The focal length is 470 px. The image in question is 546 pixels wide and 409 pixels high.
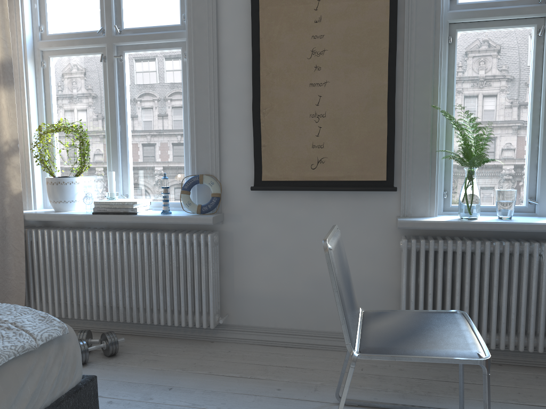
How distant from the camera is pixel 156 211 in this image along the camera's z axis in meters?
2.87

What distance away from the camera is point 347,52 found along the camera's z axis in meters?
2.44

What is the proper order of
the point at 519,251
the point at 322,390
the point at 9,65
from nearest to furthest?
the point at 322,390 < the point at 519,251 < the point at 9,65

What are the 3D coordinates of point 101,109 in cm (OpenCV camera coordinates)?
(-107, -65, 296)

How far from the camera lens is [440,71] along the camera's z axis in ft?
7.87

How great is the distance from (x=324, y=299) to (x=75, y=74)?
2072 mm

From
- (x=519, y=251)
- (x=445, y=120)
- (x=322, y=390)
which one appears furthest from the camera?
(x=445, y=120)

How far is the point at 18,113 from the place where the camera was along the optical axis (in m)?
2.93

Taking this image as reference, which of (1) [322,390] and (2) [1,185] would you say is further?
(2) [1,185]

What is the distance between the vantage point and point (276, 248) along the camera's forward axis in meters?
2.68

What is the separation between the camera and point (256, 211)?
8.81 ft

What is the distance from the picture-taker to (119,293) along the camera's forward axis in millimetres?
2772

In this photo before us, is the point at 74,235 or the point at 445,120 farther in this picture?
the point at 74,235

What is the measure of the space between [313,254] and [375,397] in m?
0.83

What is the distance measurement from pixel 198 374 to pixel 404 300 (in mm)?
1105

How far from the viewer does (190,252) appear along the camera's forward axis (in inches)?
104

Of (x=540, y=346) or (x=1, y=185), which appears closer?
(x=540, y=346)

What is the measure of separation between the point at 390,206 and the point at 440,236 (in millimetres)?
299

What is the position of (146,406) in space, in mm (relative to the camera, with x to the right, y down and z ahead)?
(-544, 833, 2040)

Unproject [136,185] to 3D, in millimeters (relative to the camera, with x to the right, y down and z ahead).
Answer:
(-855, -173, 2966)

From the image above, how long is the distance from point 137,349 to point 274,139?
1.40m

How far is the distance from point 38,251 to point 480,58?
2.76m

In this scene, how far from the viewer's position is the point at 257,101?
2574 mm
